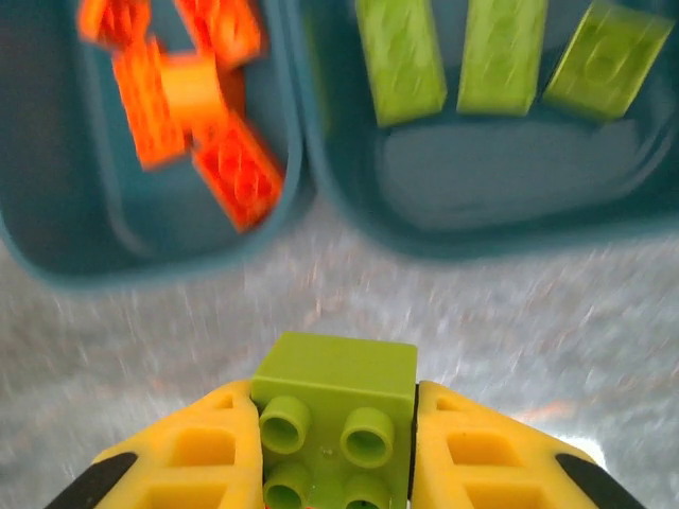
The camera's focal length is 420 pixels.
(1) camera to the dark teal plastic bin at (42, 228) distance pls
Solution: Somewhere near 21.6 cm.
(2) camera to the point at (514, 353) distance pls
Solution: Somewhere near 20.6 cm.
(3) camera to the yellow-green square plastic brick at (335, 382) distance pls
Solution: Somewhere near 7.7 cm.
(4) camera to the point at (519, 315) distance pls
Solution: Somewhere near 20.5 cm.
